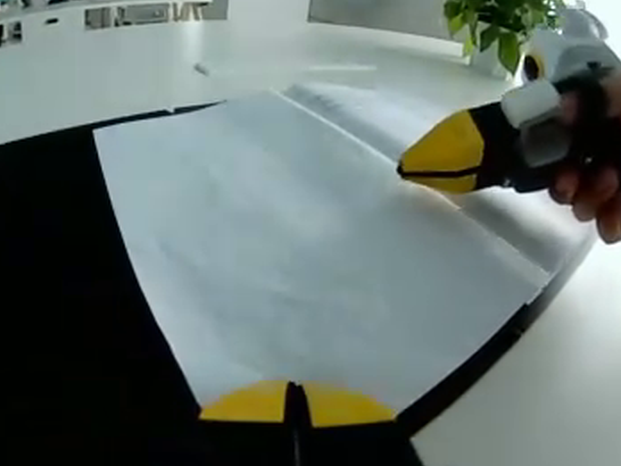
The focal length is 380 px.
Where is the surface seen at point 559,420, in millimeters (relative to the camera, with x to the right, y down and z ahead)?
(106, 82, 120)

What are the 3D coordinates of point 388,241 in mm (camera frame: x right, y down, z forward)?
(40, 5, 192)

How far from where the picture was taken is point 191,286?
0.16 m

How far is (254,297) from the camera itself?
15.6cm

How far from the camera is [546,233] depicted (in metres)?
0.21

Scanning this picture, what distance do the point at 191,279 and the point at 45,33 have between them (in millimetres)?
2288

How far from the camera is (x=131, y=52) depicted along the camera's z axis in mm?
522

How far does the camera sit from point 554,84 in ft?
0.54

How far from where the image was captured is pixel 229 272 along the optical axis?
0.17 m

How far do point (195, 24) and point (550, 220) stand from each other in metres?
0.92

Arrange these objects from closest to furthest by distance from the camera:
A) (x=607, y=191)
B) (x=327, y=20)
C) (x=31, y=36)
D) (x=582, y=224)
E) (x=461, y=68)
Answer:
(x=607, y=191), (x=582, y=224), (x=461, y=68), (x=31, y=36), (x=327, y=20)

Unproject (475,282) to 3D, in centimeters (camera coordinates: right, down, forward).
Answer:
(8.2, 2.6, 17.3)

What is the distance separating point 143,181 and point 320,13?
12.234 feet

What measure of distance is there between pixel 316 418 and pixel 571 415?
0.12m

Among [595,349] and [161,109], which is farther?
[161,109]

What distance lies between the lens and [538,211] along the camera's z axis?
0.23 metres

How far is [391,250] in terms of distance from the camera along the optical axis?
0.19 meters

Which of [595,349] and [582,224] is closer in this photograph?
[595,349]

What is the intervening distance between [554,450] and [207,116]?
1.071 ft

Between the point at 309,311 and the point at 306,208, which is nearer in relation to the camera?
the point at 309,311

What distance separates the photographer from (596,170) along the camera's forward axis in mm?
165

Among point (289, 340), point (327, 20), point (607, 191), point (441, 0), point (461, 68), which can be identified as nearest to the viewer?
point (289, 340)

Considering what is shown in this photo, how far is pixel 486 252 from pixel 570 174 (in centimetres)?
6.9
